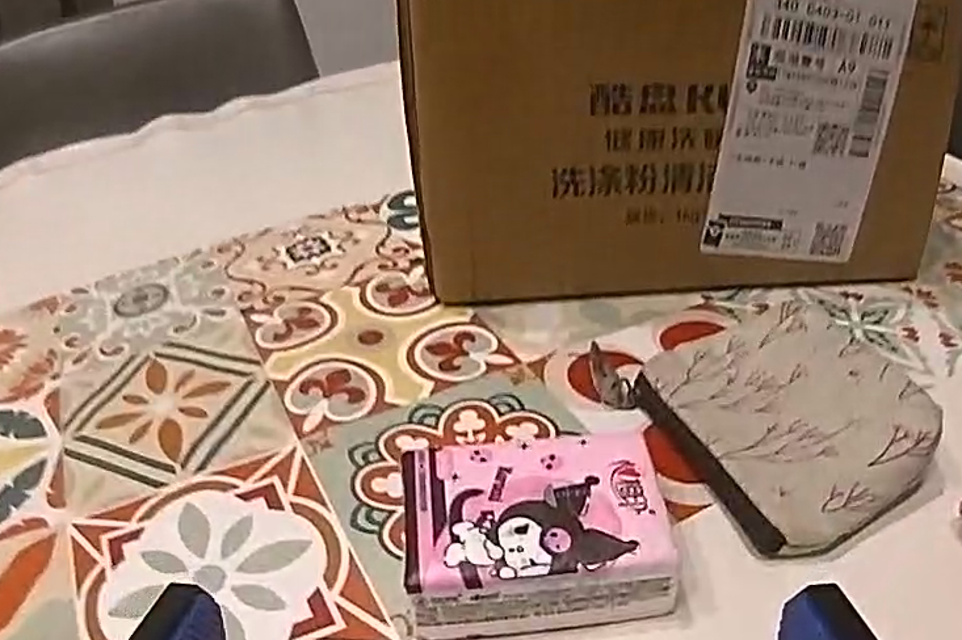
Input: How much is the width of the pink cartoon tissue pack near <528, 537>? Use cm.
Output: 6.8
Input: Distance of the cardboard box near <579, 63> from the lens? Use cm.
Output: 28.2
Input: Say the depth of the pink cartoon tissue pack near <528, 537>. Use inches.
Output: 8.1
